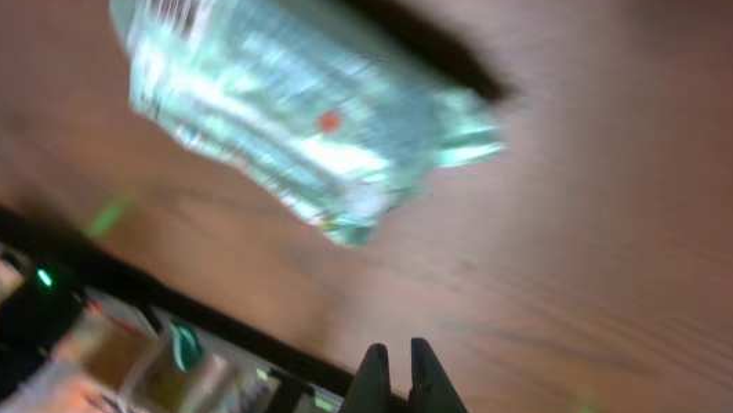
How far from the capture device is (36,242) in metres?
0.462

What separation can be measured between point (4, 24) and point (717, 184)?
0.301 meters

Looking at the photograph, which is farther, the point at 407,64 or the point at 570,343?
the point at 570,343

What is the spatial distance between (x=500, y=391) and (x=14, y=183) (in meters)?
0.417

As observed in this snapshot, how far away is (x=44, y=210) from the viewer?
0.404 meters

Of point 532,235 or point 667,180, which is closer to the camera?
point 667,180

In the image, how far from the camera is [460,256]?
20.1cm

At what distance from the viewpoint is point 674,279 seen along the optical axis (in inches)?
6.22

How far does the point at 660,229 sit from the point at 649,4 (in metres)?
0.077

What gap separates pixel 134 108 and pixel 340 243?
4.78 inches

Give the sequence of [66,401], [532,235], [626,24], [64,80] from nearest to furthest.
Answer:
[626,24]
[532,235]
[64,80]
[66,401]

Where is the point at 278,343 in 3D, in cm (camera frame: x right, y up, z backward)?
(-7.8, -12.1, -39.9)

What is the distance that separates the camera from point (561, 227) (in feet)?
0.535

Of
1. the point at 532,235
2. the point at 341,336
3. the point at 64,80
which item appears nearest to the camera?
the point at 532,235

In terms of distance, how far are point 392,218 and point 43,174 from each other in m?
0.292

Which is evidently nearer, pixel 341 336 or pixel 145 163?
pixel 145 163

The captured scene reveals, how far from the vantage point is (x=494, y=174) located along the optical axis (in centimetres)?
15.8

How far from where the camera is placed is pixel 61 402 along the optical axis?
139.5cm

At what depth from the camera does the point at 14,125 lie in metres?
0.298

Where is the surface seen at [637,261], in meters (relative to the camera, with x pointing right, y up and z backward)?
(0.100, -0.020, -0.159)

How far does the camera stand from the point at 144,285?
0.435m

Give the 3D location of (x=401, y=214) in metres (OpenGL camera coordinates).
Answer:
(0.016, -0.004, -0.198)

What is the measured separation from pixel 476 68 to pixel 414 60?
20mm
